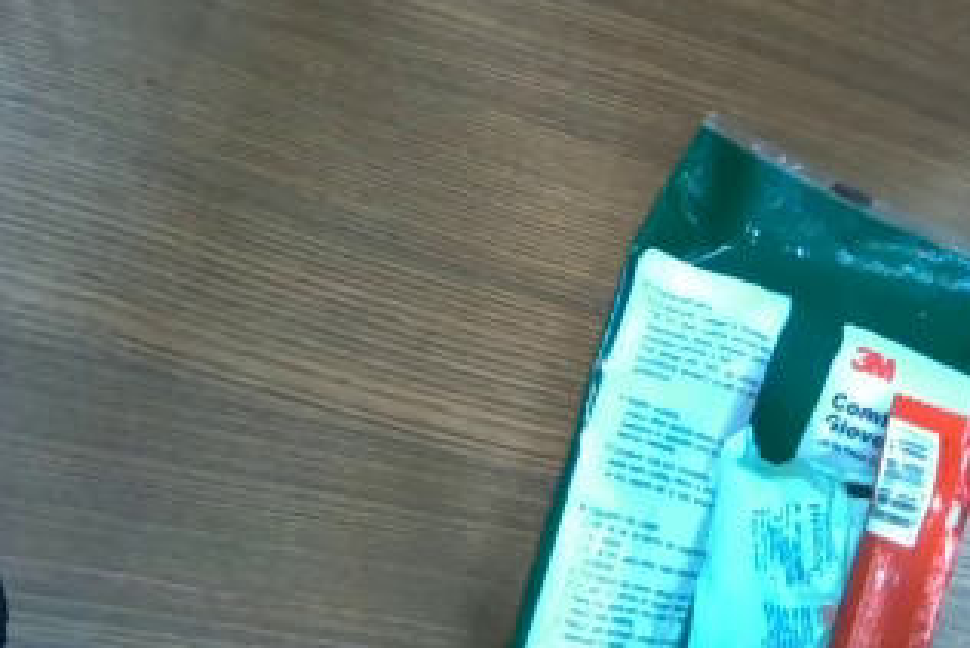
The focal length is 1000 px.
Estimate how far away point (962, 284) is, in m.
0.338
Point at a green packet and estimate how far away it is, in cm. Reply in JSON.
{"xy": [799, 305], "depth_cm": 31.5}
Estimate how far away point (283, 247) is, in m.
0.284
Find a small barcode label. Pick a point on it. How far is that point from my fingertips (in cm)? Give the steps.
Where the fingertips would meet: at (559, 580), depth ≈ 9.5 cm
Small barcode label: at (910, 465), depth ≈ 31.9 cm
Ahead = object depth − fingertip depth = 31.9 − 9.5 = 22.4 cm
Right of the fingertips ≈ 11.0 cm
Down from the fingertips ≈ 4.2 cm
Straight-line distance = √(ahead² + right² + down²) = √(22.4² + 11.0² + 4.2²) = 25.3 cm
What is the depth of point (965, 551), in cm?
34.0
